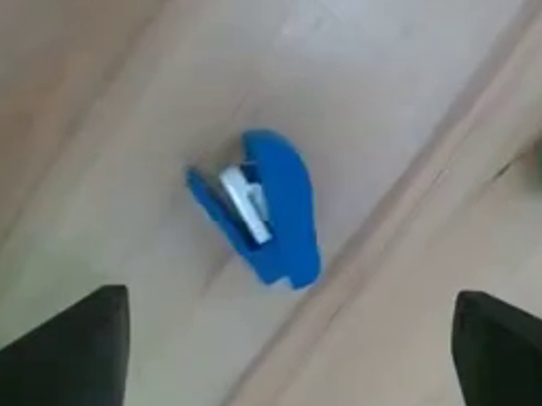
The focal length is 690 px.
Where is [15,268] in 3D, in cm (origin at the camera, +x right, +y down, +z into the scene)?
(-6.4, 1.7, 17.0)

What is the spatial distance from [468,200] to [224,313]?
0.073m

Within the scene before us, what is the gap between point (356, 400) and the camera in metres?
0.201

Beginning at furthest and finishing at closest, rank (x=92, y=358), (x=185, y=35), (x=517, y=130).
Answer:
(x=517, y=130)
(x=185, y=35)
(x=92, y=358)

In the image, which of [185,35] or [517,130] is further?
[517,130]

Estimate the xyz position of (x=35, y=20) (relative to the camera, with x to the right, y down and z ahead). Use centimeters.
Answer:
(-5.4, -4.2, 15.5)

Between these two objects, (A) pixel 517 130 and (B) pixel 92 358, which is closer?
(B) pixel 92 358

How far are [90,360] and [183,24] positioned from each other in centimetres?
10.0

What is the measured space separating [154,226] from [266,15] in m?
0.059

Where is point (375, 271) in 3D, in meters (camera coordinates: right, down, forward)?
(0.028, 0.019, 0.190)

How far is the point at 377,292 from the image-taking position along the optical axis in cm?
19.2

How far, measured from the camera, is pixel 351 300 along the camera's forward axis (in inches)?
7.55

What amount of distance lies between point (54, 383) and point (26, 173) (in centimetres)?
10.2

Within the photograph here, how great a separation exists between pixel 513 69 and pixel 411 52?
2.9 cm

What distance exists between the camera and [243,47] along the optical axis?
16.7cm

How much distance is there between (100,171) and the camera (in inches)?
6.60

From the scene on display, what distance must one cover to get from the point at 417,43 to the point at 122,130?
0.077m

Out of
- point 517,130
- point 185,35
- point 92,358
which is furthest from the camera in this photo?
point 517,130

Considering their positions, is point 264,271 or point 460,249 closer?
point 264,271

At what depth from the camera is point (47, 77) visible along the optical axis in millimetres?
159

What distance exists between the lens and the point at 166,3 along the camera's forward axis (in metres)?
0.161

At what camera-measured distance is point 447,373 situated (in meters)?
0.205

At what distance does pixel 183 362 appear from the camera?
18.7 cm
